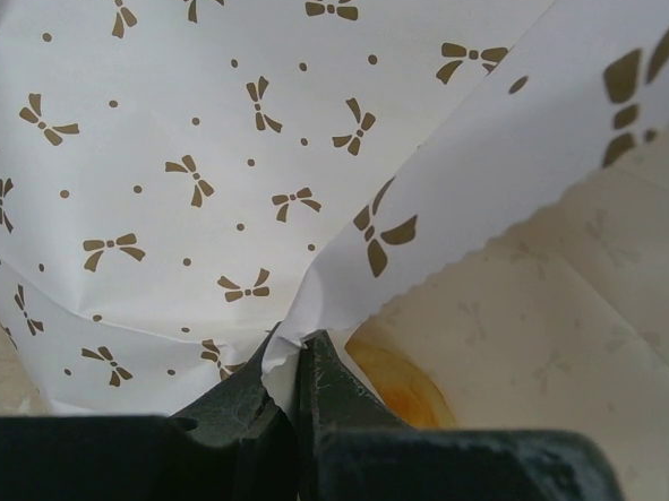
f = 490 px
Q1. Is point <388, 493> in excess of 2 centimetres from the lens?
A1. Yes

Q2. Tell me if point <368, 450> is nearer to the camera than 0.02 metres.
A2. No

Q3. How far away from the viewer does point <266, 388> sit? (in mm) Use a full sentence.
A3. The range from the camera to point <266, 388> is 91 millimetres.

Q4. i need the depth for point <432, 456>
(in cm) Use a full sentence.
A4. Along the camera's viewing axis, point <432, 456> is 3.3 centimetres out.

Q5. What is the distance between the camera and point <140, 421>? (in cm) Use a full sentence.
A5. The estimated depth of point <140, 421> from the camera is 3.3 centimetres.

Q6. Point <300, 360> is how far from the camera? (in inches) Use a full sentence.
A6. Along the camera's viewing axis, point <300, 360> is 4.3 inches out.

